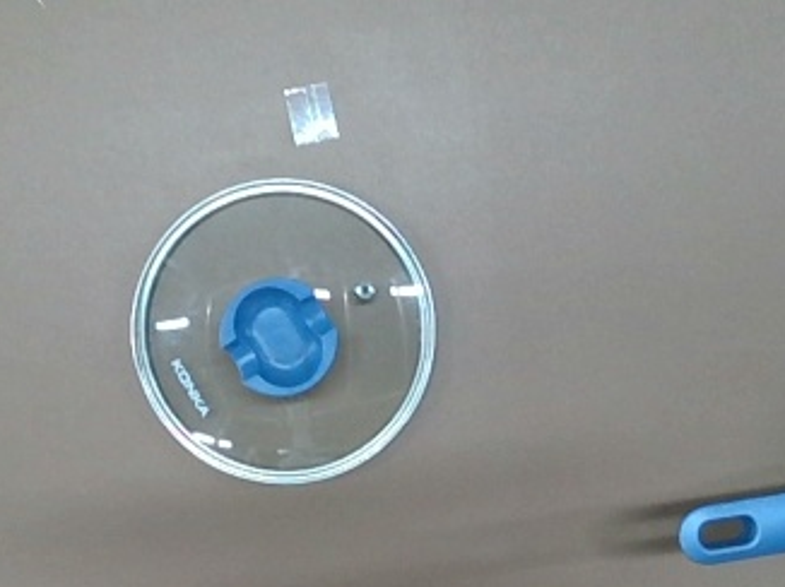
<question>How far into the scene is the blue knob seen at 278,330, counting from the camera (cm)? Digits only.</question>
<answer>48.1</answer>
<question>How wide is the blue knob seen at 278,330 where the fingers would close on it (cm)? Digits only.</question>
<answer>5.2</answer>
